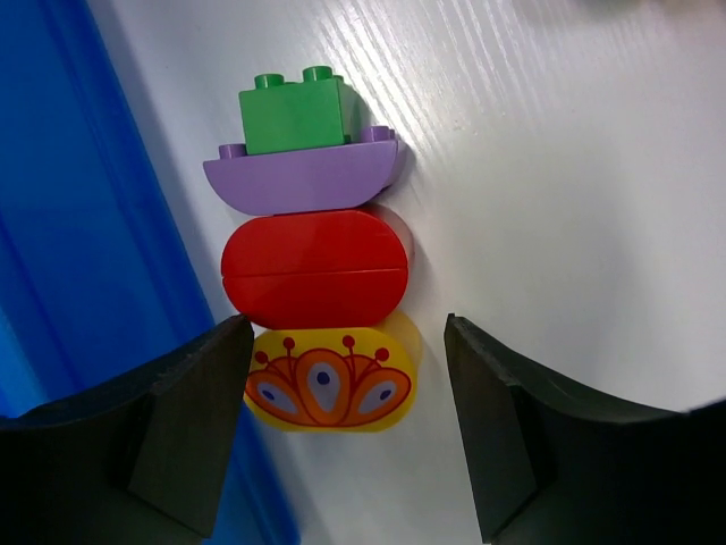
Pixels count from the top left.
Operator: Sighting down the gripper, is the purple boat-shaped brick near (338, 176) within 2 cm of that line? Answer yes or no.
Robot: no
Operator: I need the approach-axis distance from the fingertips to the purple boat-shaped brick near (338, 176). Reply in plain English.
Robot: Moving straight along its axis, the tool tip reaches the level of the purple boat-shaped brick near (338, 176) after 2.8 cm.
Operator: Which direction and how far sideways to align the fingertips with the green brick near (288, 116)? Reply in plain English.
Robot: Taken left-right from the claw, the green brick near (288, 116) is located 1.7 cm to the left.
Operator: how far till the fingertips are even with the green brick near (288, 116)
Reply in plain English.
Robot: Counting only the direction the gripper points, the green brick near (288, 116) is ahead of the jaw tips by 4.1 cm.
